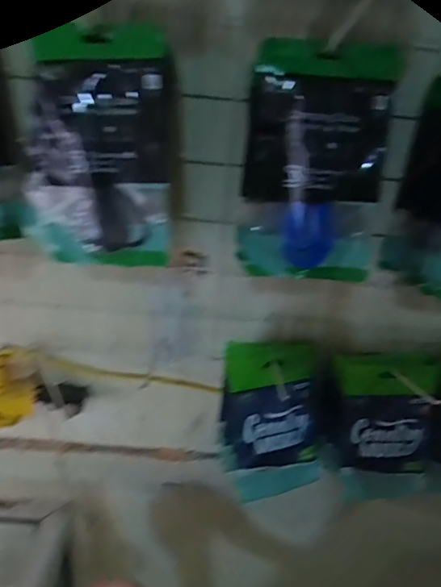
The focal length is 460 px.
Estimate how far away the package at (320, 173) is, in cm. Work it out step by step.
Edges: (320, 41), (301, 276)
Real span ≈ 20.4 cm
Apparent span = √((320 − 301)² + (276 − 41)²) = 236 px
Depth = focal length × real span / apparent span = 460 × 20.4 / 236 = 39.8 cm
